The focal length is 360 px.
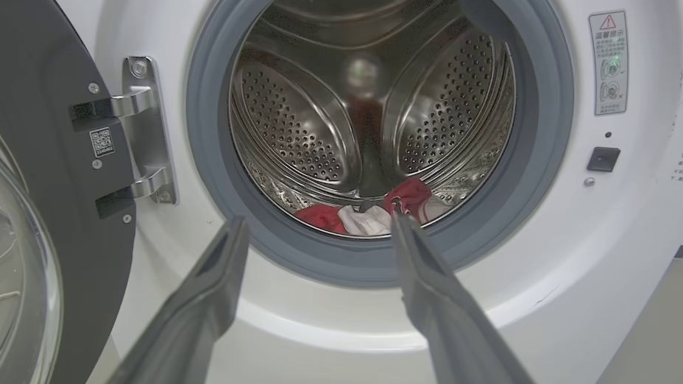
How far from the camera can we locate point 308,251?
0.403m

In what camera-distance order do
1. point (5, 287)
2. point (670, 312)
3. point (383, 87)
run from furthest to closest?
point (670, 312) → point (383, 87) → point (5, 287)

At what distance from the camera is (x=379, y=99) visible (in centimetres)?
69.4

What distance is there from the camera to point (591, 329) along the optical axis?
15.66 inches

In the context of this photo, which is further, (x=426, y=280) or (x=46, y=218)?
(x=46, y=218)

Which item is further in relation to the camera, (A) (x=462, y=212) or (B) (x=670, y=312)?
(B) (x=670, y=312)

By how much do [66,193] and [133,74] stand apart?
118 millimetres

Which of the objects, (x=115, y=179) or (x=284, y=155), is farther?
(x=284, y=155)

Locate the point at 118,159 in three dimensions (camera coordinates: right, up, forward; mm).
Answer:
(-184, 27, 292)

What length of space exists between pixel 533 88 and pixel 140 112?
0.343 m

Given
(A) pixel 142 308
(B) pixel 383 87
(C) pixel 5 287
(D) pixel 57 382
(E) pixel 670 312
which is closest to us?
(C) pixel 5 287

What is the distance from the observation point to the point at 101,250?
29.2cm

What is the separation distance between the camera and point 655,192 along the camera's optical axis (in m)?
0.320

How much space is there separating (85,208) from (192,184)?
0.104 m

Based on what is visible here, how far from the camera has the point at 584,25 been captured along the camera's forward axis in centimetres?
28.4

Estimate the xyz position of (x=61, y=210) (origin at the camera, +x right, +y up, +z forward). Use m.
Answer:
(-0.206, -0.013, 0.255)

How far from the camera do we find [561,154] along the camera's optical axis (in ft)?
1.079

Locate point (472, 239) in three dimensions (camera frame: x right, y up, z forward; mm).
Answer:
(133, -49, 375)

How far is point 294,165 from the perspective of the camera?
0.759 m

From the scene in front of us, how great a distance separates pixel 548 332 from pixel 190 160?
424 mm

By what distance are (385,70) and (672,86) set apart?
1.461ft

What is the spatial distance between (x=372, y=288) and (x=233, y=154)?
0.214m

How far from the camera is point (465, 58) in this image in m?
0.668
